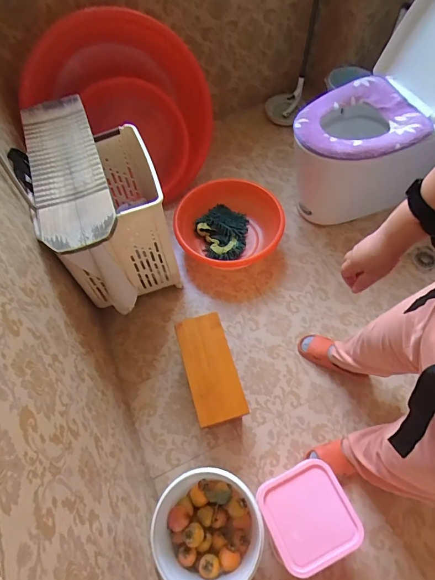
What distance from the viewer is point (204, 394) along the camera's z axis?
1072 millimetres

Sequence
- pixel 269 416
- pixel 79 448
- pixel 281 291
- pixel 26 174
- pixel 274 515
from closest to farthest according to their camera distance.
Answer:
pixel 79 448, pixel 274 515, pixel 26 174, pixel 269 416, pixel 281 291

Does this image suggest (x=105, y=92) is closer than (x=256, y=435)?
No

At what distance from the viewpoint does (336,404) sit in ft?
3.935

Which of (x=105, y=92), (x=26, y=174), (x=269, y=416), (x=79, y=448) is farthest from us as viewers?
(x=105, y=92)

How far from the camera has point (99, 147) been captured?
1252mm

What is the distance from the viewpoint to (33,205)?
3.335 ft

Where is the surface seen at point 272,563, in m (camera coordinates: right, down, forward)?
(0.154, 0.761, 1.004)

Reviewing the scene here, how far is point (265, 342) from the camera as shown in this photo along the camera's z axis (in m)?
1.317

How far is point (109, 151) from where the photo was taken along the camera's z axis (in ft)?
4.144

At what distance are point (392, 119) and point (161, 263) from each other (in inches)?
38.26

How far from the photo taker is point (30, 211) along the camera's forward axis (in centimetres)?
100.3

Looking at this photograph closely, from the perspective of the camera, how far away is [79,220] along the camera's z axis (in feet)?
3.158

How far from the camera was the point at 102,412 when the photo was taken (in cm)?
91.2

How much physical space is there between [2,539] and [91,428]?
1.378 feet

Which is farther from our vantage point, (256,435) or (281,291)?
(281,291)

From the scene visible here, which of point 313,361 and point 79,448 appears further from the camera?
point 313,361

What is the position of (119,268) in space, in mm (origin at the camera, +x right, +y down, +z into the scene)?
(-320, -69, 1180)

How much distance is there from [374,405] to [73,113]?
1402mm

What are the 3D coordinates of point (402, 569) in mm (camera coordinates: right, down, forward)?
(498, 751, 969)

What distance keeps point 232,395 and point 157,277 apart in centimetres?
50.9

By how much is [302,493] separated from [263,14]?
187.9cm

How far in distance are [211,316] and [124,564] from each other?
0.694 meters
